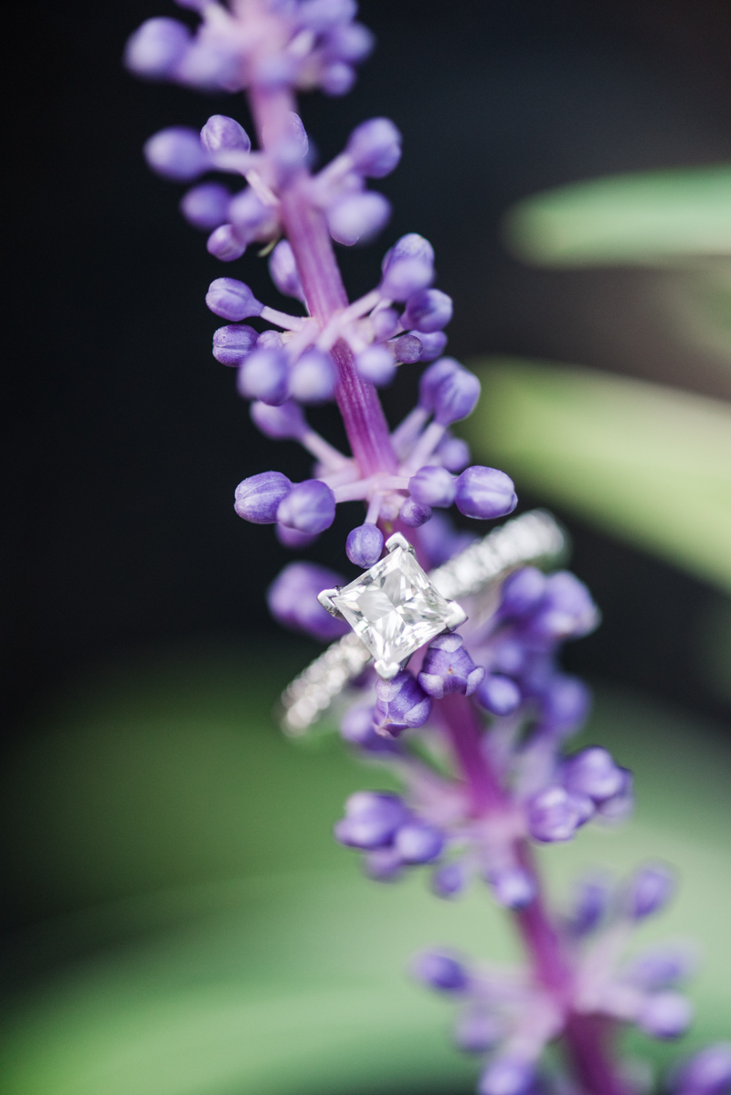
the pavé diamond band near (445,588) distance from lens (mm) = 90
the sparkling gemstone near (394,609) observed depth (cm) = 8.3
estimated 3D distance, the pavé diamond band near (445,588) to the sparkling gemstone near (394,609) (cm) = 0.8
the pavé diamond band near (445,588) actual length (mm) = 20
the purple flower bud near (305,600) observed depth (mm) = 95
